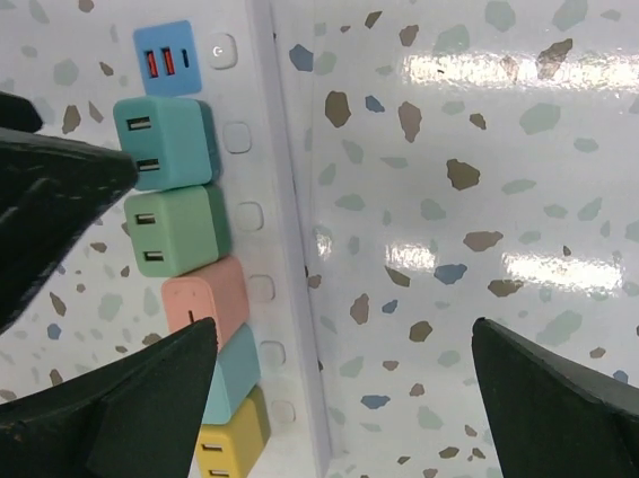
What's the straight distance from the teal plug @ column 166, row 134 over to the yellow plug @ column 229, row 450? 6.5 inches
